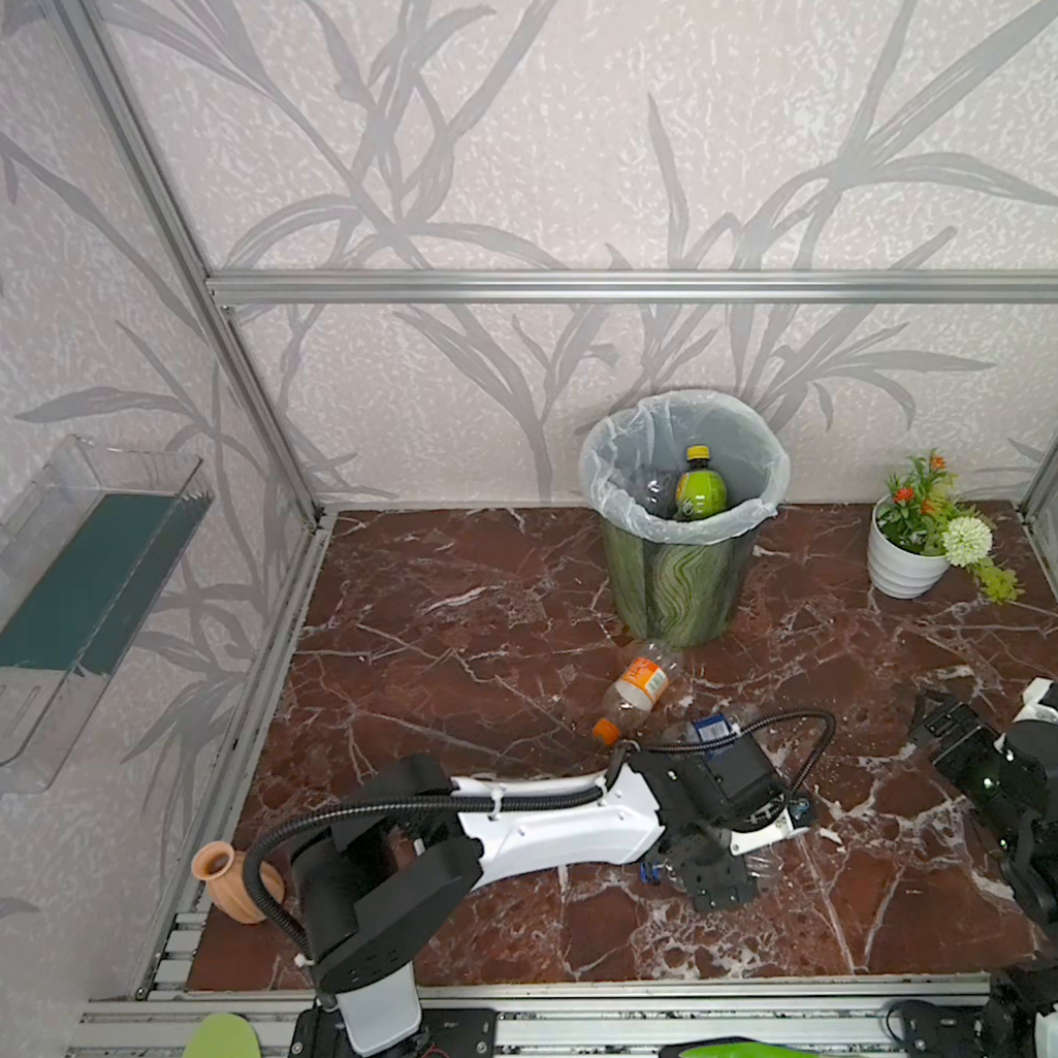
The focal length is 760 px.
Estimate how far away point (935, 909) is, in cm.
84.1
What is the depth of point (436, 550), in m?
1.18
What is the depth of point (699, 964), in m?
0.80
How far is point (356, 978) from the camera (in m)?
0.46
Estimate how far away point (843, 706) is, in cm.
100.5
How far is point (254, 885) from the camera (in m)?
0.46
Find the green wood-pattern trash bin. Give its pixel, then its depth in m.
(675, 597), 0.962 m
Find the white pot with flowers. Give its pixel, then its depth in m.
(922, 526), 1.029 m
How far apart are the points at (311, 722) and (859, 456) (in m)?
0.89
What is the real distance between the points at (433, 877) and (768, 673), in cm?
66.7
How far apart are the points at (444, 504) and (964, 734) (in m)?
0.87
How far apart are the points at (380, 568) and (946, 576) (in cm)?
83.7
